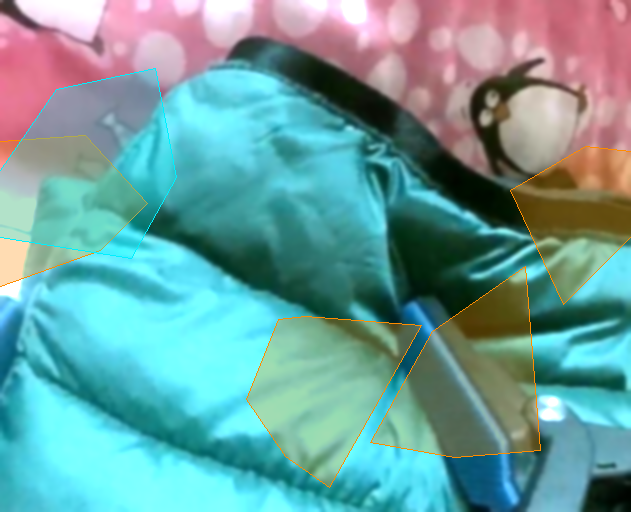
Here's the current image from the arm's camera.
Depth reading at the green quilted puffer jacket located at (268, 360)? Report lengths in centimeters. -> That's 9.7 centimetres.
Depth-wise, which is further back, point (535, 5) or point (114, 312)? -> The more distant is point (535, 5).
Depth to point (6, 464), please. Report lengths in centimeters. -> About 7.8 centimetres from the camera.
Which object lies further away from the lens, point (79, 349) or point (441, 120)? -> Point (441, 120) is farther.
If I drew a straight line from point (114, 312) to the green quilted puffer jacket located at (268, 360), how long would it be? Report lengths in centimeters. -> I'd say 3.1 centimetres.
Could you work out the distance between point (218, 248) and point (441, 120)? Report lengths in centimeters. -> About 11.9 centimetres, straight-line.
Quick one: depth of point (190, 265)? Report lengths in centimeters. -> About 10.3 centimetres.
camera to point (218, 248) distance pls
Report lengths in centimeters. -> Estimated at 10.5 centimetres.
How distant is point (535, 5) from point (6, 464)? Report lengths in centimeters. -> Roughly 21.0 centimetres in a straight line.
